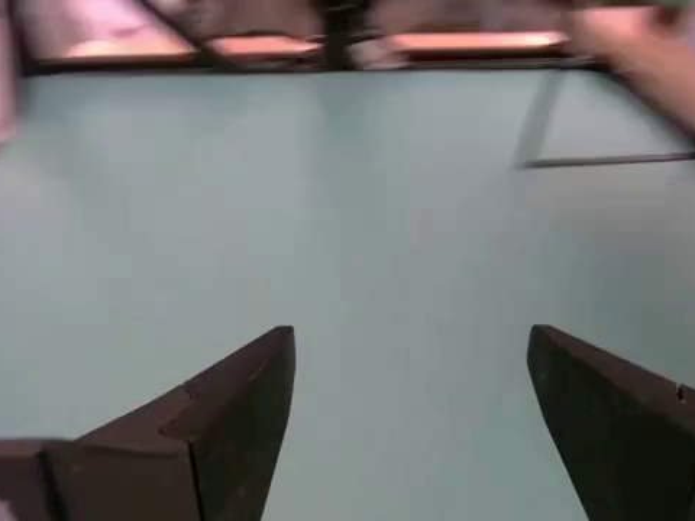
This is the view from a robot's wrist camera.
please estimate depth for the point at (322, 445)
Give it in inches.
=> Roughly 10.0 in.
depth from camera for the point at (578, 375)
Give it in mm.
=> The camera is 83 mm from the point at (578, 375).
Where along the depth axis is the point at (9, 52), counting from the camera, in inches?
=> Roughly 20.2 in.
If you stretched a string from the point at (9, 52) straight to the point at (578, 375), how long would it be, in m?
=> approx 0.640 m
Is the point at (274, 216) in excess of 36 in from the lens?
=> No.
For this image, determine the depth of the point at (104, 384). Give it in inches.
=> 11.0 in.
